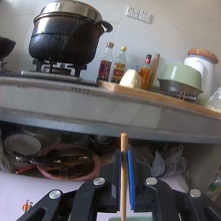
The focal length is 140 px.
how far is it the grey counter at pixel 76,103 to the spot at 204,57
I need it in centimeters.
Best guess: 79.4 cm.
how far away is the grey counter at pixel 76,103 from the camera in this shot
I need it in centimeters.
Maybe 29.3 cm.
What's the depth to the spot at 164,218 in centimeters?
I'd say 4.6 cm.
